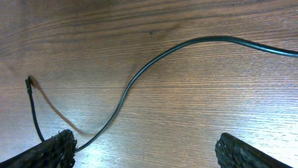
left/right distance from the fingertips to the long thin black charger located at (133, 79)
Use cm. 1.9 cm left or so.
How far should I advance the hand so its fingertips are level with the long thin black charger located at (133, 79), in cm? Roughly 10.8 cm ahead of the tips.
